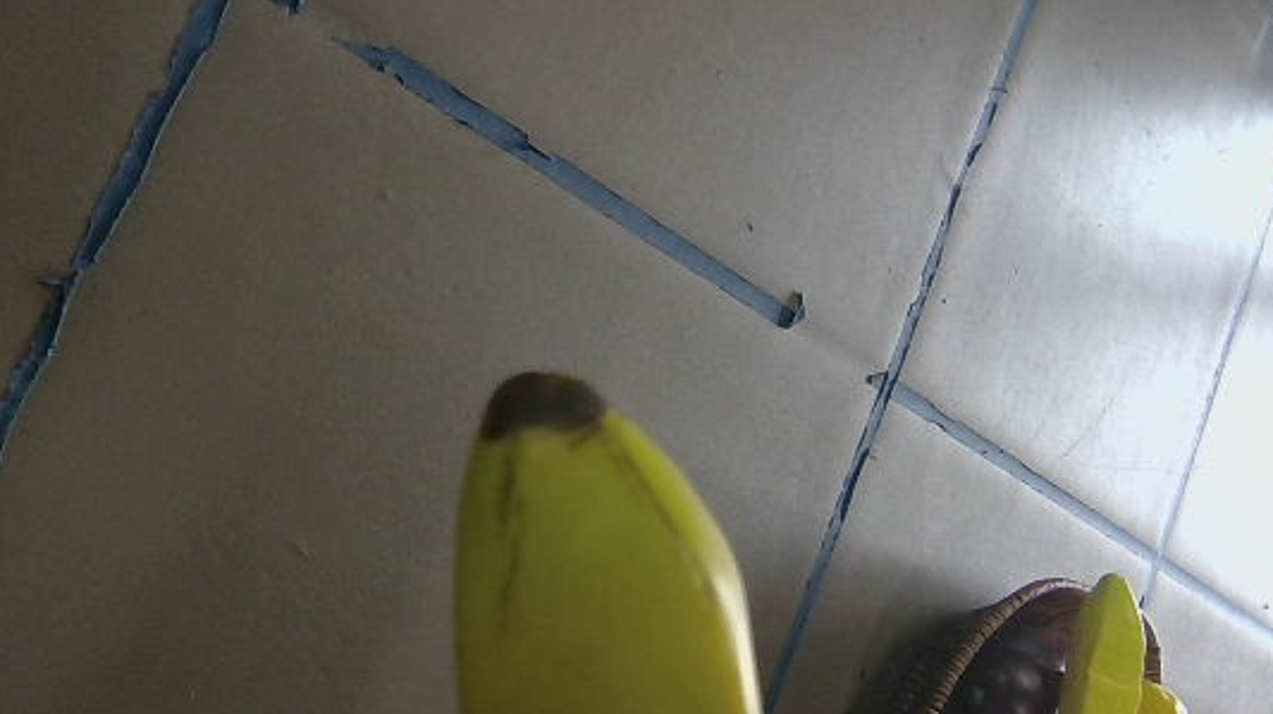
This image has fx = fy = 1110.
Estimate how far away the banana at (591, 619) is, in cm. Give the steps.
Physical span ≈ 3.6 cm
Edge pixels: (456, 631), (747, 606)
Span in pixels = sqrt((747 - 456)^2 + (631 - 606)^2) = 292 px
Distance from the camera = focal length * physical span / span in pixels = 1110 * 3.6 / 292 = 13.7 cm
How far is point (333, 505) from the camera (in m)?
0.39
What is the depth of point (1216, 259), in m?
0.82
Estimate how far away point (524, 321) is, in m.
0.43
